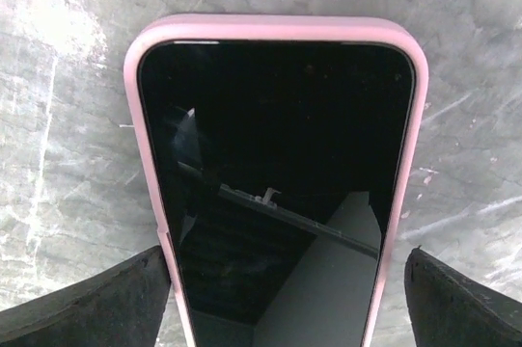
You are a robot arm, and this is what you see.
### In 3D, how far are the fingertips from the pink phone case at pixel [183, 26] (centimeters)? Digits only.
8.2

